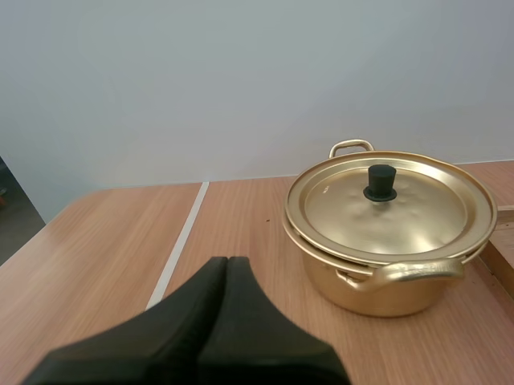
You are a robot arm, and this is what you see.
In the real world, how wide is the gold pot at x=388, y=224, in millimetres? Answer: About 149 millimetres.
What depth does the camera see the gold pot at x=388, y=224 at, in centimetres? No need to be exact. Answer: About 24 centimetres.
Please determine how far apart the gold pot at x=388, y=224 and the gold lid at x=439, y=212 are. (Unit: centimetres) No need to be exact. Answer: About 5 centimetres.
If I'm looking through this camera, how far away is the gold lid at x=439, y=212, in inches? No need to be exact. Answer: About 10 inches.
